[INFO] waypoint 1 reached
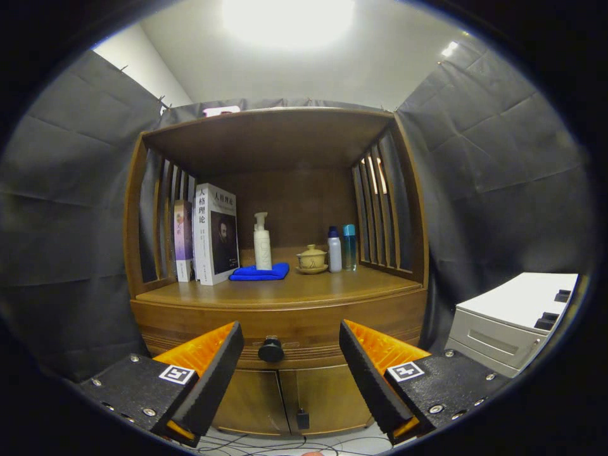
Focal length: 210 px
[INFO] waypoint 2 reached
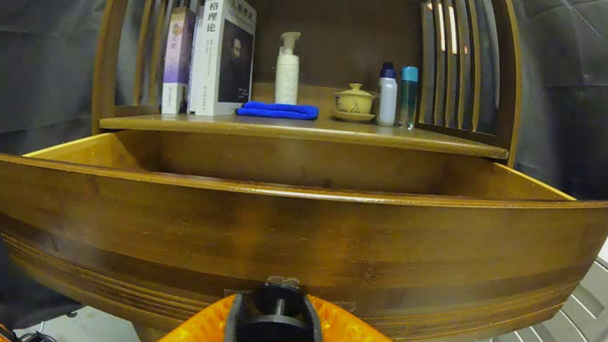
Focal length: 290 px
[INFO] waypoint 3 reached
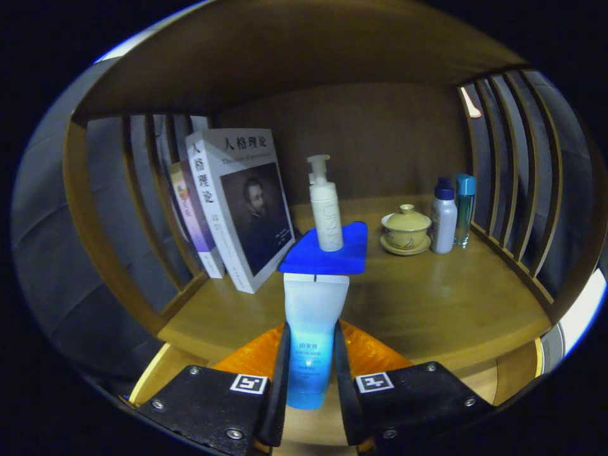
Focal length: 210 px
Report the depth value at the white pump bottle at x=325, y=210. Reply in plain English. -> Maybe 12.7 in.
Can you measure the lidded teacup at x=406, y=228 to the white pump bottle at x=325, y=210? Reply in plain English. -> approx 5.1 in
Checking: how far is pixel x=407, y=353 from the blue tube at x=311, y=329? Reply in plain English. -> roughly 4.8 in
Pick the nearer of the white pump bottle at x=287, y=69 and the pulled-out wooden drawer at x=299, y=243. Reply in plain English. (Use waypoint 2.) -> Going with the pulled-out wooden drawer.
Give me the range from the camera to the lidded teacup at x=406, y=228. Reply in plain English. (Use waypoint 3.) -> It's roughly 11.3 in from the lens.
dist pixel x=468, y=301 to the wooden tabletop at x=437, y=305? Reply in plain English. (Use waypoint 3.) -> They're about 1.8 in apart.
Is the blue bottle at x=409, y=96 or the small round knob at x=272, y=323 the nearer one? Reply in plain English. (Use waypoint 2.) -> Looks like the small round knob.
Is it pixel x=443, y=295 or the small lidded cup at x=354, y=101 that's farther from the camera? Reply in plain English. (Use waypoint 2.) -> The small lidded cup at x=354, y=101 is further.
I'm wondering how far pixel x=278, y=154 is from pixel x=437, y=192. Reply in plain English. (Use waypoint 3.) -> Roughly 12.2 in in a straight line.
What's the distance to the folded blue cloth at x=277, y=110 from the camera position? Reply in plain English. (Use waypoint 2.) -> I'd say 19.6 in.
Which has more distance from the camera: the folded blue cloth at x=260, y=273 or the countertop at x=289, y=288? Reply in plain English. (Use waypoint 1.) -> My answer is the folded blue cloth.
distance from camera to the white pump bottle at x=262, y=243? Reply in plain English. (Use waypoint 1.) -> 21.4 in or so.
